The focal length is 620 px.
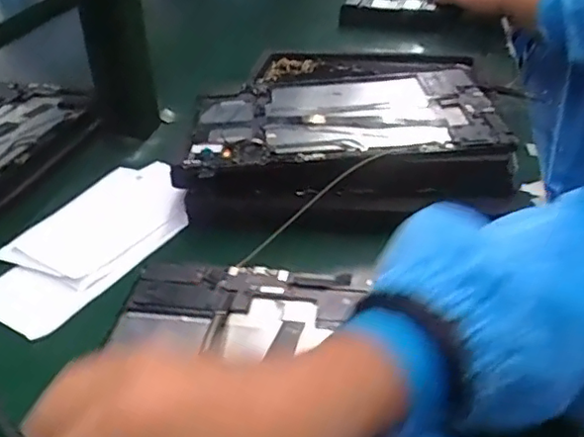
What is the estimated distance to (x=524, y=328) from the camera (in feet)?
0.760

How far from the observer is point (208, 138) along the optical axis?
0.487m

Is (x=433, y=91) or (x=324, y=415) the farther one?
(x=433, y=91)

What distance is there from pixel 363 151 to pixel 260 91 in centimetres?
14.2

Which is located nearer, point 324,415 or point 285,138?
point 324,415

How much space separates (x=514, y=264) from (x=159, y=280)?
0.215 metres

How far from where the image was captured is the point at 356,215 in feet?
1.483

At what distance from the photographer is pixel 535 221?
275 millimetres

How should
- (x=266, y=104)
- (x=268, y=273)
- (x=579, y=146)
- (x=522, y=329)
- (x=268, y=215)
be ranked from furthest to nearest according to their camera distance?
(x=579, y=146) → (x=266, y=104) → (x=268, y=215) → (x=268, y=273) → (x=522, y=329)

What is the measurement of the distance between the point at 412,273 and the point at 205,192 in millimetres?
244

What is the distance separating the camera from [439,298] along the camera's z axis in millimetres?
240

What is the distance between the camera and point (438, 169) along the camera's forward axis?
1.484ft

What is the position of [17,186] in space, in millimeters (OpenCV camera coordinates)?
(-229, -27, 520)

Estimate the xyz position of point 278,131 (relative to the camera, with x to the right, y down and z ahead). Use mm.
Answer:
(-11, -68, 492)

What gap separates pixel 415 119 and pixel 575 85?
33.2 cm

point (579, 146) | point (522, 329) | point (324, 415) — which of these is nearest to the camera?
point (324, 415)

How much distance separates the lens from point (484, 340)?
22.9cm

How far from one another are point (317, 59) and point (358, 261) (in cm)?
33.2

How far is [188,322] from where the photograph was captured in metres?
0.354

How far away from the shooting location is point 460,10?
35.47 inches

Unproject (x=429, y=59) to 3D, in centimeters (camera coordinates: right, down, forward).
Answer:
(15.9, -18.4, 72.4)

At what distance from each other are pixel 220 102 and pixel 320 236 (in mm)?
170

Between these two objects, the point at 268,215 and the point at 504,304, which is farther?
the point at 268,215
